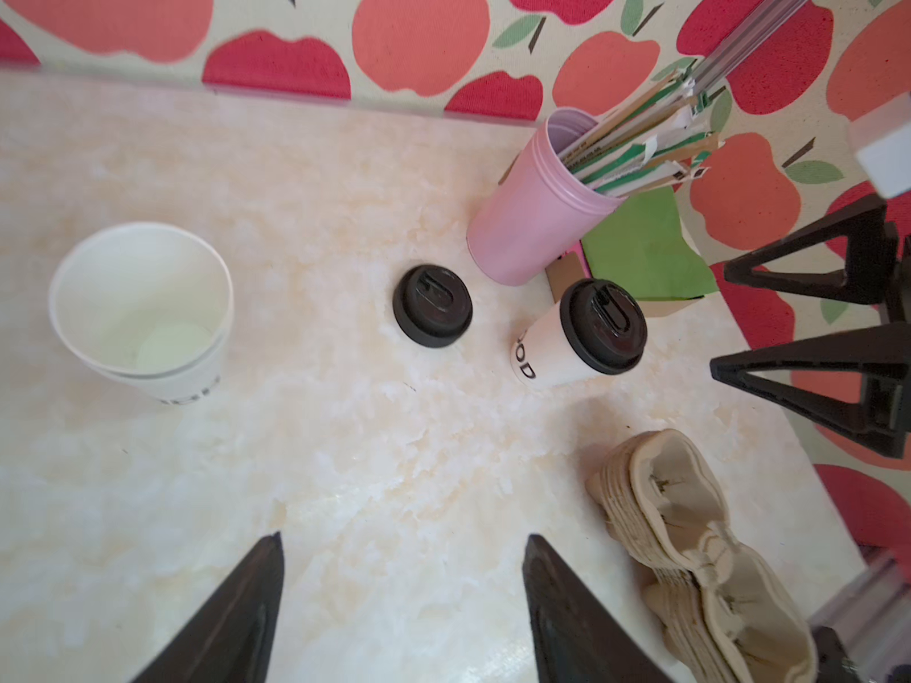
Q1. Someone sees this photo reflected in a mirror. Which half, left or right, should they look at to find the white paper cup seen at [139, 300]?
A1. Right.

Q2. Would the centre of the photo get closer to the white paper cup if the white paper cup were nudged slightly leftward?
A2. No.

